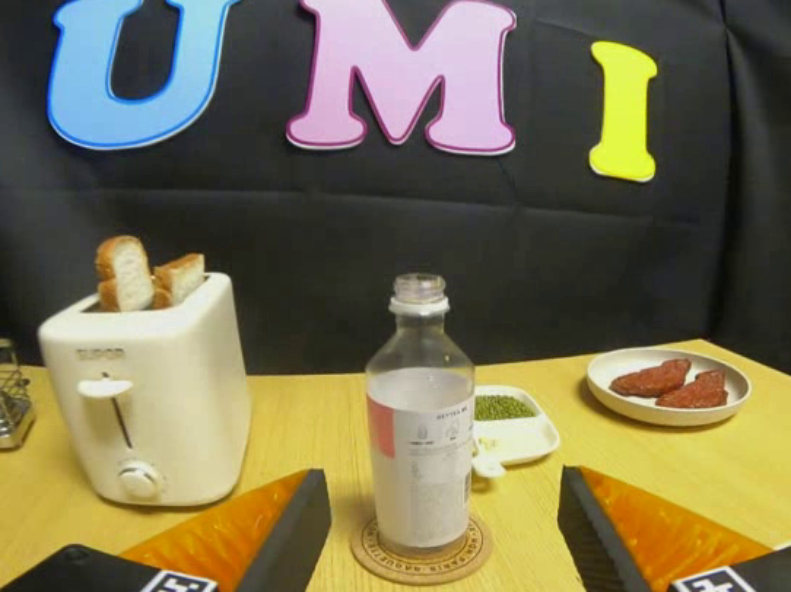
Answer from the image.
| the bottle width (inches) | 2.0 |
| sensor-to-white toaster distance (inches) | 9.1 |
